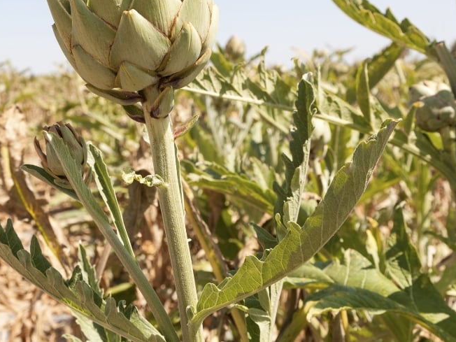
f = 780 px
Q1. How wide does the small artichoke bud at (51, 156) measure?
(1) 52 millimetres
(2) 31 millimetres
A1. 2

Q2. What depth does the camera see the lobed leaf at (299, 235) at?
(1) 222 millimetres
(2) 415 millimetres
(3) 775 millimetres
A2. 2

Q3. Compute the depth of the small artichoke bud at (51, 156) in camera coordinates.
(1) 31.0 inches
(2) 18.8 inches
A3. 2

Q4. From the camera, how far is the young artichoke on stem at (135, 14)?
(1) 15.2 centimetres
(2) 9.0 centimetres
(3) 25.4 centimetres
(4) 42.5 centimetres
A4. 4

